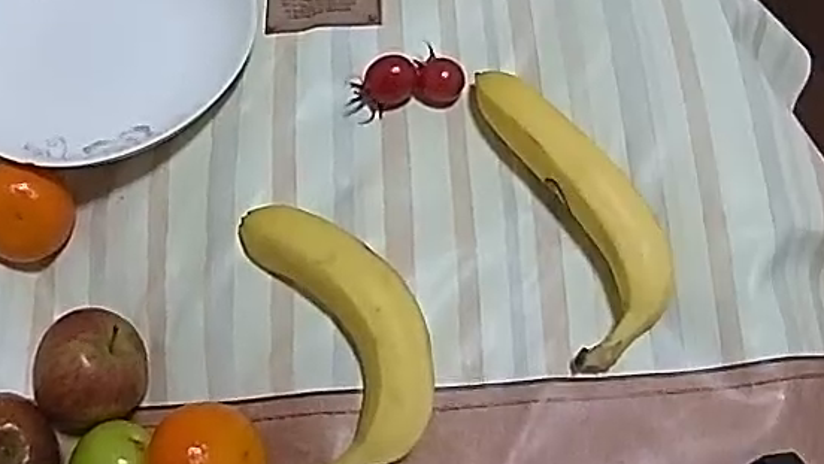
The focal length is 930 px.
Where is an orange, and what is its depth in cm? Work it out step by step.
Location: (24, 217)
Edge pixels: (8, 266), (35, 171)
Span in the image = √((35 - 8)² + (266 - 171)²) = 99 px
Actual span ≈ 5.6 cm
Distance from the camera = focal length · actual span / span in the image = 930 · 5.6 / 99 = 52.6 cm
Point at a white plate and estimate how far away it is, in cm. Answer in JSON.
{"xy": [102, 42], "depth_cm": 58.3}
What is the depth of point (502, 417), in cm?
43.5
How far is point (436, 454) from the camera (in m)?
0.429
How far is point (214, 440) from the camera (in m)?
0.407
